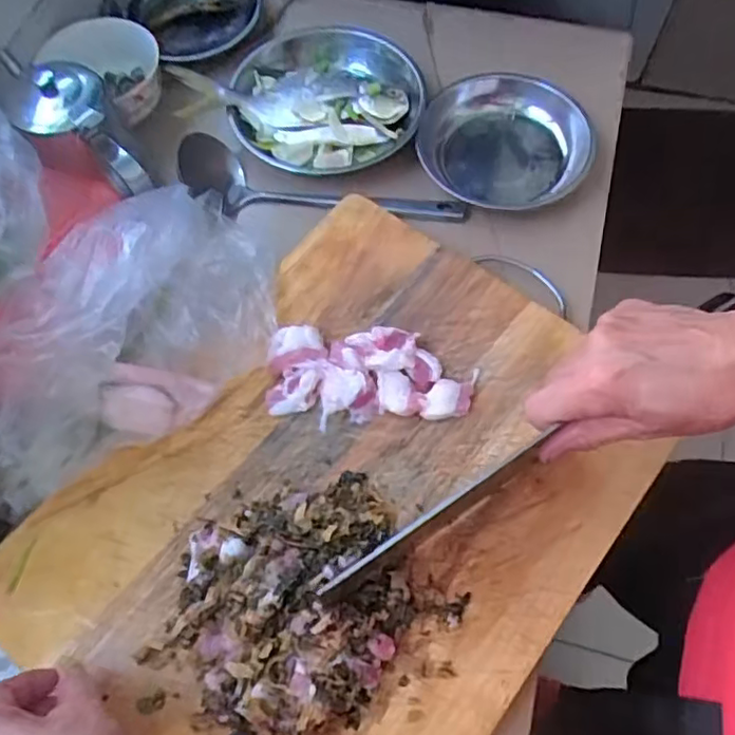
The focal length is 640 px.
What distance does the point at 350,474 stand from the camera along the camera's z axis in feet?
1.400

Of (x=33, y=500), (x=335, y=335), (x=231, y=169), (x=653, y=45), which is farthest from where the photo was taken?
(x=653, y=45)

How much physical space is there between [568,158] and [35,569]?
1.619ft

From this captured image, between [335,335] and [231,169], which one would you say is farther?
[231,169]

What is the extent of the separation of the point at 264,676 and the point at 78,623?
0.400 feet

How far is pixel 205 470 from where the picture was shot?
0.430 metres

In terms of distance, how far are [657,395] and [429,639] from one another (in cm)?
19.3

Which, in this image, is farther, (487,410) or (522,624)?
(487,410)

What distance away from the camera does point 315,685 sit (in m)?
0.355

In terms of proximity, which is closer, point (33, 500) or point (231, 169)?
point (33, 500)

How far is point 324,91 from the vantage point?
1.811 ft

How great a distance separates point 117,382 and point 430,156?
0.300 metres

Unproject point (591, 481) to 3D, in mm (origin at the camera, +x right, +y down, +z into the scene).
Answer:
(145, 73, 414)

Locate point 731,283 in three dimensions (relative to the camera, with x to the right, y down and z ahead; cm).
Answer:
(78.9, -18.2, 139.3)

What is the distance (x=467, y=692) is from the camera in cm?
36.7

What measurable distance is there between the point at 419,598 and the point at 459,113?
40.2 cm

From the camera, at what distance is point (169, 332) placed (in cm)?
40.9

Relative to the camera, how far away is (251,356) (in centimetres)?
43.1

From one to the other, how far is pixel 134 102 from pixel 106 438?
28.4 centimetres

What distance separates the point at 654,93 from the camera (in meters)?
1.552

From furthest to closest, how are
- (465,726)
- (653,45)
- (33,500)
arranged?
(653,45), (33,500), (465,726)

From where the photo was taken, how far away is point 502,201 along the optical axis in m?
0.537

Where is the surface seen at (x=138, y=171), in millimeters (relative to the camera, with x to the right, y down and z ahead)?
(-165, -141, 463)
